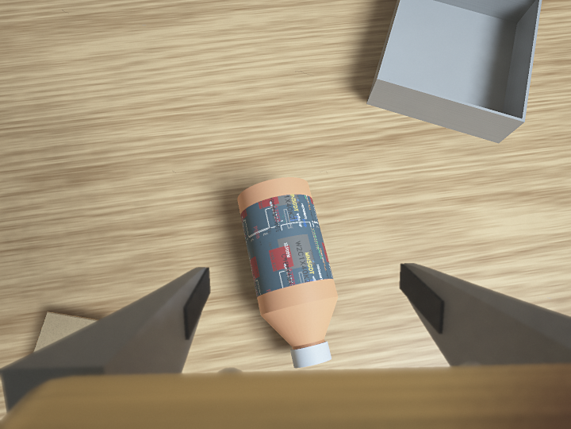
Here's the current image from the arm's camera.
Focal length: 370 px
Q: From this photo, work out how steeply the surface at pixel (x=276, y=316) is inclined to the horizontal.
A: 55°
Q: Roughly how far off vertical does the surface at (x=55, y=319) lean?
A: 90°
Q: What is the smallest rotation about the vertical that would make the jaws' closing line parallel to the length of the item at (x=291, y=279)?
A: 78°
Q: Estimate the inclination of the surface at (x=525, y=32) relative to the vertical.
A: 0°
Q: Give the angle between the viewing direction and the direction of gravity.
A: 17°
